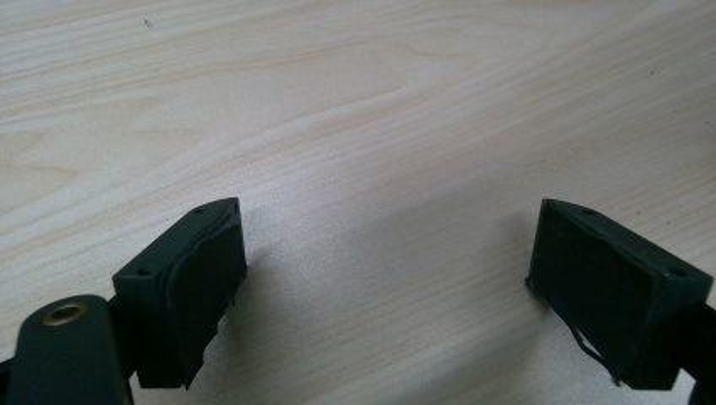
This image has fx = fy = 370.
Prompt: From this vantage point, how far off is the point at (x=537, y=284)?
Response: approx. 99 millimetres

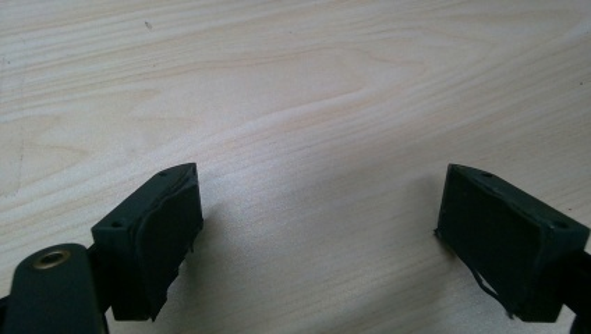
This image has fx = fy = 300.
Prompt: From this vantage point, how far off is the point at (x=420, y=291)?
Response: approx. 95 millimetres

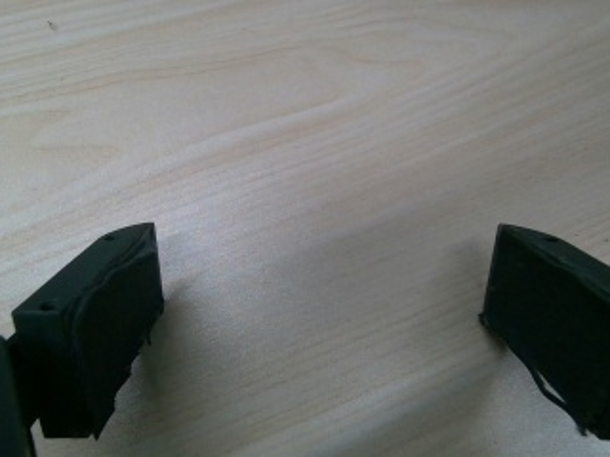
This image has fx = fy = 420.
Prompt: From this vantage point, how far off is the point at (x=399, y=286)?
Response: approx. 109 millimetres

